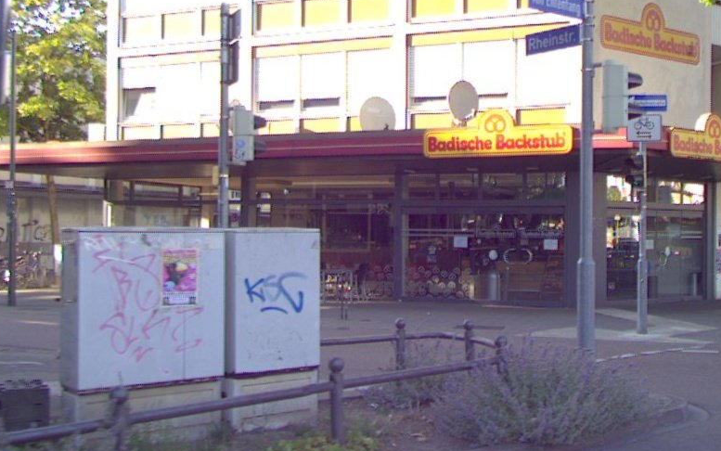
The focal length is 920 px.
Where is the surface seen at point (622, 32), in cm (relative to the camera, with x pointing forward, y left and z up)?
(2024, -575, 407)

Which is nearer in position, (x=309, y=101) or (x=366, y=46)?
(x=366, y=46)

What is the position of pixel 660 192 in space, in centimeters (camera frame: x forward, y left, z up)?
(2121, -692, 73)

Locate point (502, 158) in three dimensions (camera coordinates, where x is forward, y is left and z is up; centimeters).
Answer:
(1916, -296, 134)

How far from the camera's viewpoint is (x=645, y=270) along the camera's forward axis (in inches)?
892

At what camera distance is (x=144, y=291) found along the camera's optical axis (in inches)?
258

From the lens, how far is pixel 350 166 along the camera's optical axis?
828 inches

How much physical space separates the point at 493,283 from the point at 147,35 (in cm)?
1098

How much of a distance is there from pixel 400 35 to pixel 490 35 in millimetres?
2116

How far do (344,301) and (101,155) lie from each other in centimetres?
769

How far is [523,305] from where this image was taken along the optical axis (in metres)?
19.2

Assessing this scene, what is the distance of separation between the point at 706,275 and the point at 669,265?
100 cm

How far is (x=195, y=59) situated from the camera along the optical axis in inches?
924

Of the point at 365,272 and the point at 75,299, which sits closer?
the point at 75,299

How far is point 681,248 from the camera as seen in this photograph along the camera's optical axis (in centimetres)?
2313

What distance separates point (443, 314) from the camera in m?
18.0

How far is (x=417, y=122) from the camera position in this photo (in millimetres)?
21146

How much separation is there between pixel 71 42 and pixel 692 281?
70.1 ft

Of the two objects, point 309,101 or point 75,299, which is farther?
point 309,101

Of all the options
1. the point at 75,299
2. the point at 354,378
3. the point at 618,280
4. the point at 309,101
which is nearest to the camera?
the point at 75,299

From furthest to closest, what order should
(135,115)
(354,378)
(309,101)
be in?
(309,101), (135,115), (354,378)

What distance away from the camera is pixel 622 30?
2024 cm

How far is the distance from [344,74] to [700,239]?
31.8 feet
